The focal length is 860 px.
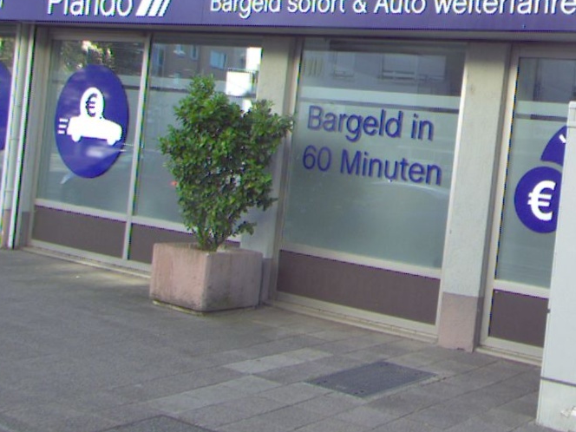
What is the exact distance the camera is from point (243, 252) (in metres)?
8.08

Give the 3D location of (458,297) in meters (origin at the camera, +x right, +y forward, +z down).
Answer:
(1.37, 6.84, 0.63)

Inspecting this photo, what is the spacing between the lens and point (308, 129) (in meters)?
7.98

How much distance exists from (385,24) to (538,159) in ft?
5.24

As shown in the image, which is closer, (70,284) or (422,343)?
(422,343)

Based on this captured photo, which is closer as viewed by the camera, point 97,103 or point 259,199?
point 259,199

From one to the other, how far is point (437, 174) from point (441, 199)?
203 millimetres

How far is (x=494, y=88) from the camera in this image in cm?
666

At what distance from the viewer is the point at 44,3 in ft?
31.6

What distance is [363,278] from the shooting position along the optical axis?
24.8 feet

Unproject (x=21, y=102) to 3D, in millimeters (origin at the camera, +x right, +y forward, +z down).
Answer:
(-2895, 10593, -1228)

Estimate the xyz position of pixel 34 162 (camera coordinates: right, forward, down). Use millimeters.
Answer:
(-2766, 10637, -580)

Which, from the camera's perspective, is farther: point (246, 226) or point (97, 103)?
point (97, 103)

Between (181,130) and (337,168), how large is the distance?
1481 millimetres

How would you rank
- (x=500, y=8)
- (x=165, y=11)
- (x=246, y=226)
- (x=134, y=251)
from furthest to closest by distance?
(x=134, y=251), (x=165, y=11), (x=246, y=226), (x=500, y=8)

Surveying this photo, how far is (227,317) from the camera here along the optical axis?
7636 mm

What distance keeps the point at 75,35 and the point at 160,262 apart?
350 cm

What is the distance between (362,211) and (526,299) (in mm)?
1868

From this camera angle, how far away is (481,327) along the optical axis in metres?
6.76

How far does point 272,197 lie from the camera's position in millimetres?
8031

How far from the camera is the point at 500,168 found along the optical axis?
22.0 ft

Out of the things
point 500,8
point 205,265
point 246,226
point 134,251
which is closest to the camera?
point 500,8

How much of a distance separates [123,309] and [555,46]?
4.14 m
